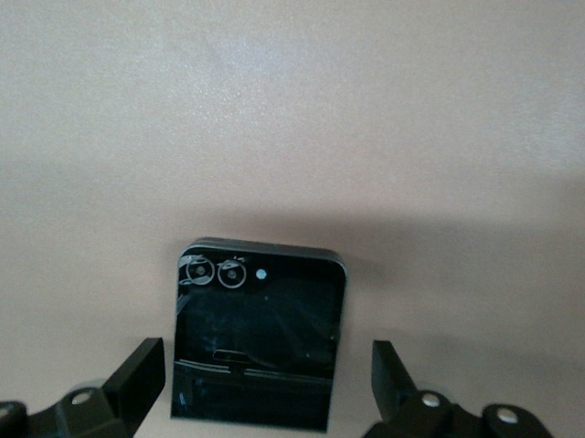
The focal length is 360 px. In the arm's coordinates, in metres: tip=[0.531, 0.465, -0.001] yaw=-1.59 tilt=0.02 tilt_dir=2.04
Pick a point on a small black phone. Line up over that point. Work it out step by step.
Small black phone: pixel (259, 342)
Spot straight below the gripper: (271, 348)
Error right in the picture ~ -0.004 m
Error up in the picture ~ 0.010 m
Picture right, in the arm's axes = (cos(yaw), sin(yaw)) = (cos(-1.59), sin(-1.59)) = (-0.019, -1.000)
Picture up, in the arm's axes = (-sin(yaw), cos(yaw)) = (1.000, -0.019)
Move = error right * picture right + error up * picture up = -0.004 * (-0.019, -1.000) + 0.010 * (1.000, -0.019) = (0.010, 0.004) m
Target = tip + move = (0.531, 0.465) + (0.010, 0.004) = (0.541, 0.469) m
Distance to move = sqrt(0.010**2 + 0.004**2) = 0.011 m
Lined up already (within 0.02 m)? 0.011 < 0.02, so yes
